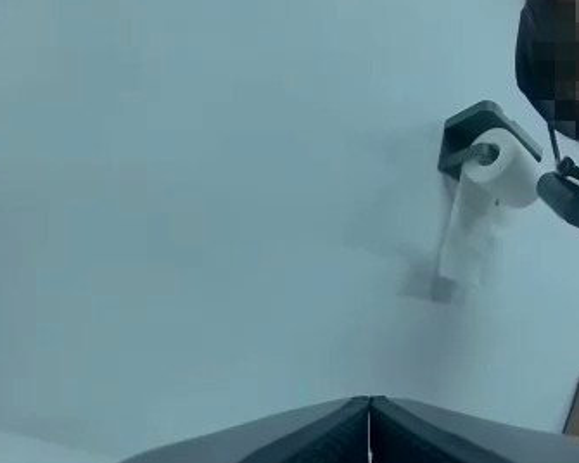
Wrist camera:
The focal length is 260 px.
the toilet-paper holder seen at (455, 142) vs the spot at pixel (337, 380), which is further away
Answer:
the toilet-paper holder seen at (455, 142)
the spot at pixel (125, 254) vs the spot at pixel (531, 128), which is further away
Answer:
the spot at pixel (531, 128)
the spot at pixel (496, 202) vs the spot at pixel (363, 337), which is further away
Answer:
the spot at pixel (496, 202)
